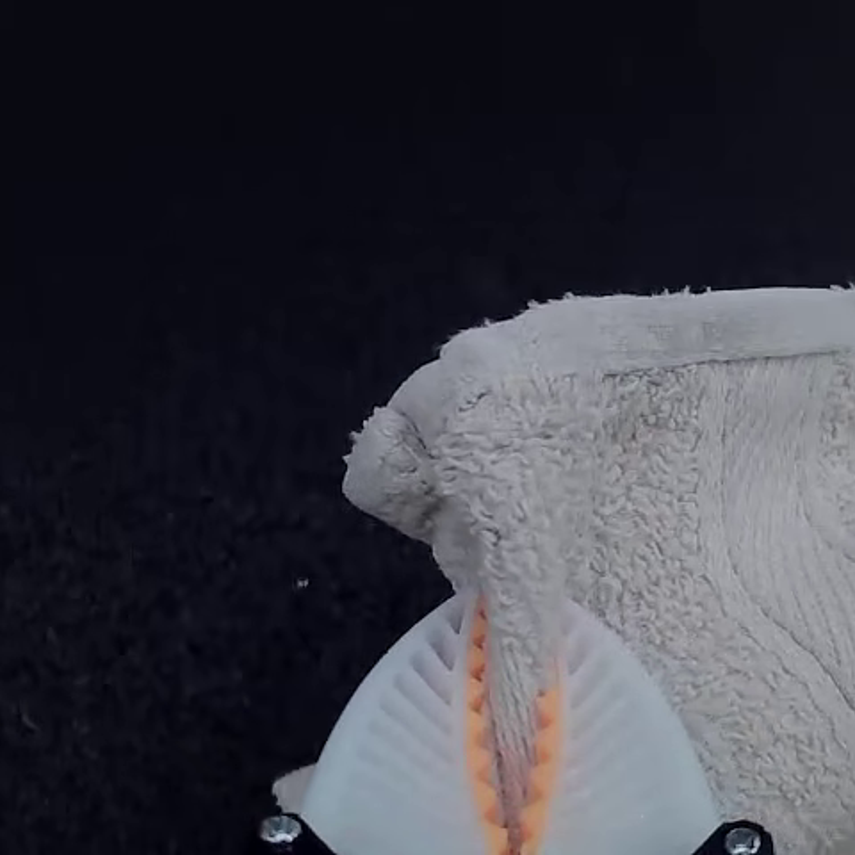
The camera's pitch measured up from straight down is 34°.
